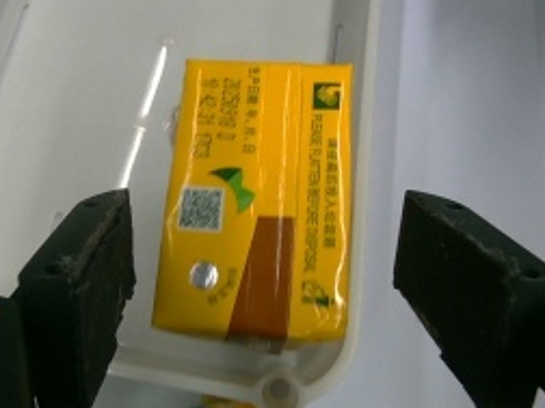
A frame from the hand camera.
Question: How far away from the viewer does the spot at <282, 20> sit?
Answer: 0.242 m

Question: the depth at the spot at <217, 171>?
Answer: 0.103 m

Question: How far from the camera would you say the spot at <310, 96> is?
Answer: 0.109 m

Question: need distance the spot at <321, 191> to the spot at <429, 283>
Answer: 0.028 m

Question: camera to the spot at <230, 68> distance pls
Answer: 0.111 m

